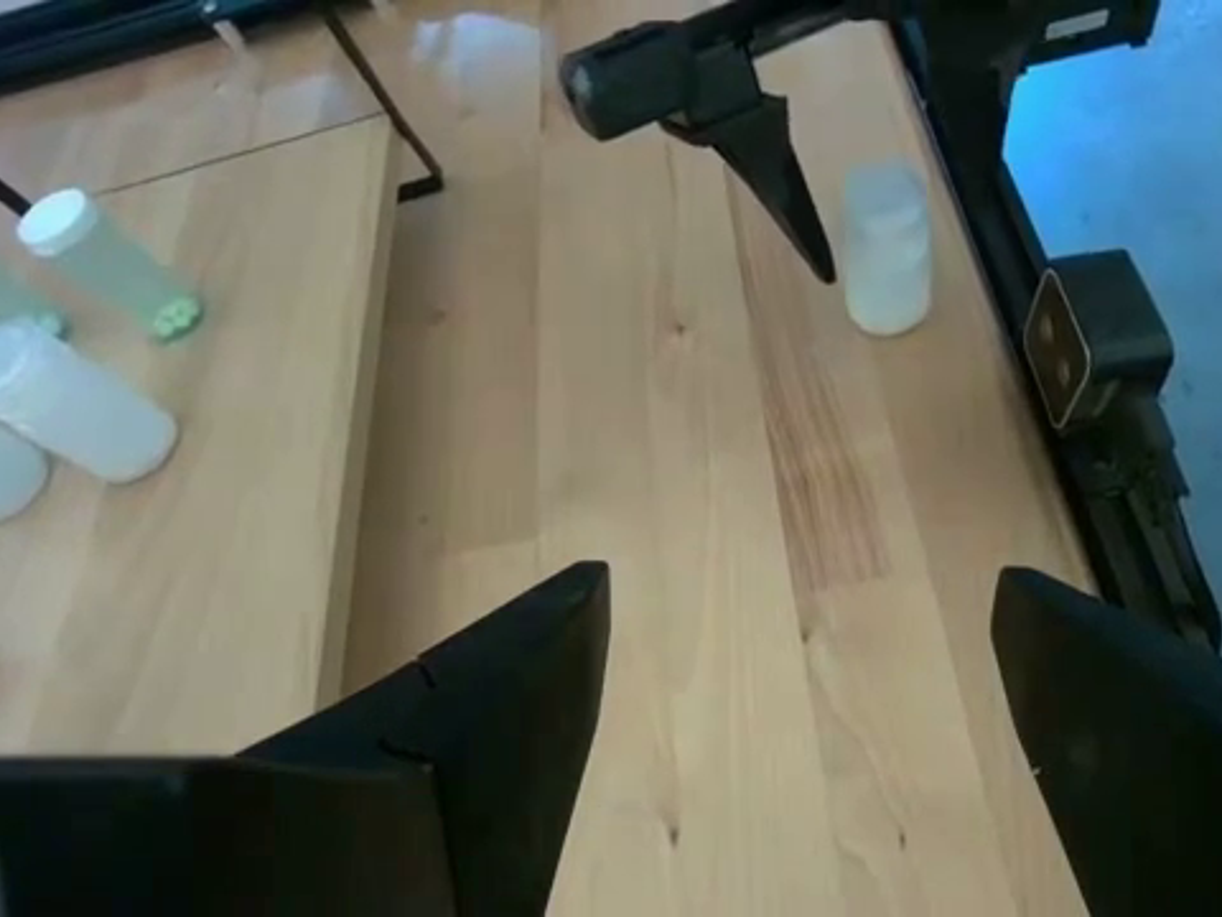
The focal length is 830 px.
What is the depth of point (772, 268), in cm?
36.3
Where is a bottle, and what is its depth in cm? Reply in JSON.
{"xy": [70, 233], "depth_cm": 30.4}
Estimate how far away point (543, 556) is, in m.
0.31
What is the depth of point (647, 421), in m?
0.34
